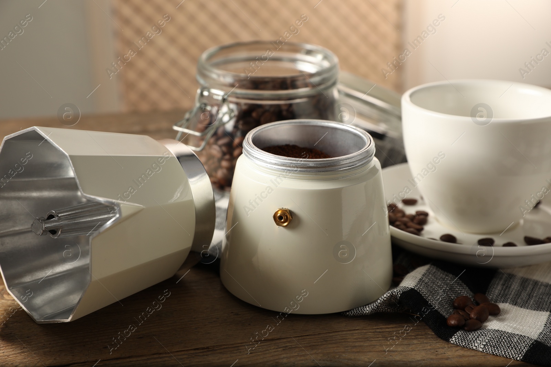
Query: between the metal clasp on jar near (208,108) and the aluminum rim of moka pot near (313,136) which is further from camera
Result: the metal clasp on jar
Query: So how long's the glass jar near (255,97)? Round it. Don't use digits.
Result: eleven centimetres
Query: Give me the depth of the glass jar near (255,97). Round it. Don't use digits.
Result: forty-seven centimetres
